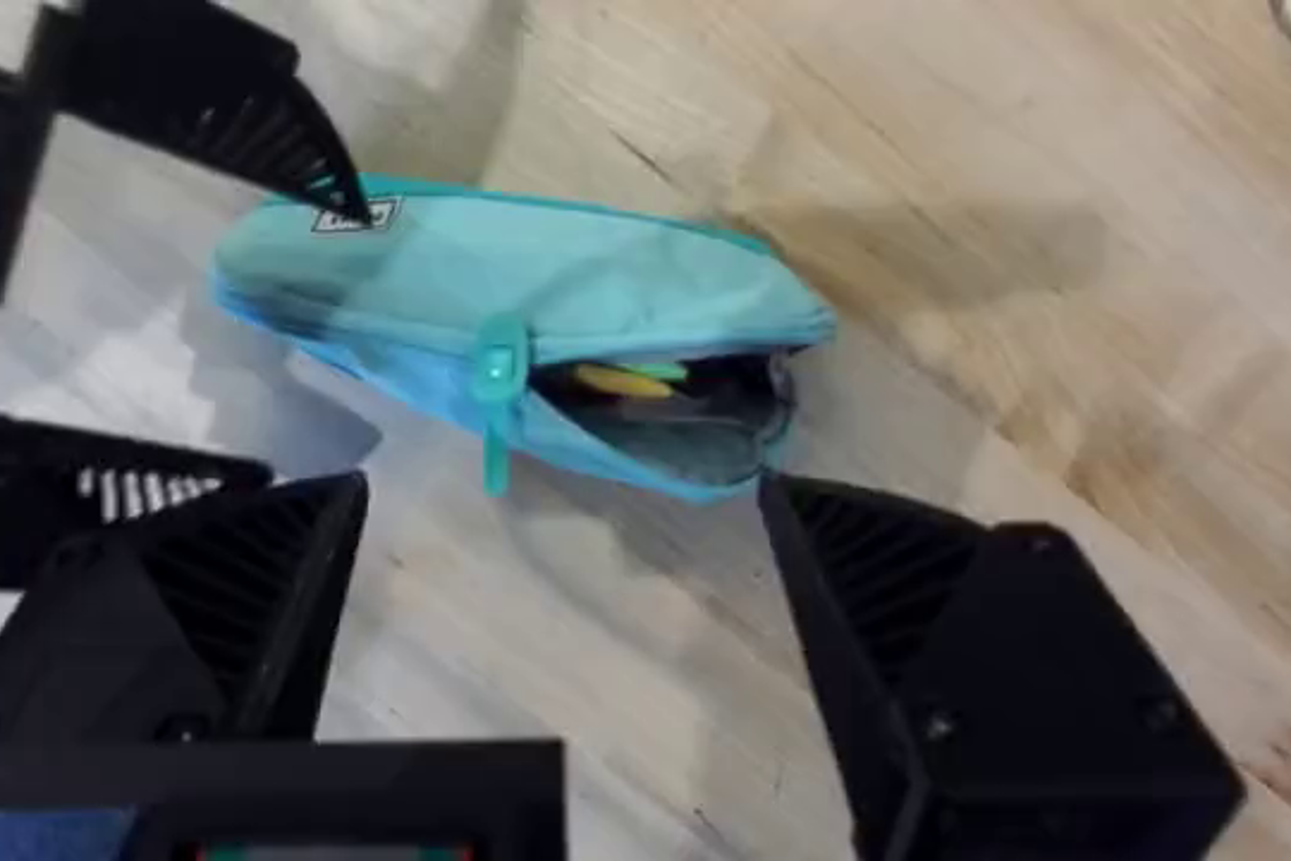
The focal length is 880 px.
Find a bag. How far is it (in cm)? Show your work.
Position in the image: (484, 300)
Opposite edges: (223, 304), (789, 382)
Size in the image = √((789 - 223)² + (382 - 304)²) = 571 px
True size ≈ 20.9 cm
Distance from the camera = focal length · true size / size in the image = 880 · 20.9 / 571 = 32.2 cm
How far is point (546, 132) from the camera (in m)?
0.363
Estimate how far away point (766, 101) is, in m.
0.348
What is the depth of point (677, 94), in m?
0.353
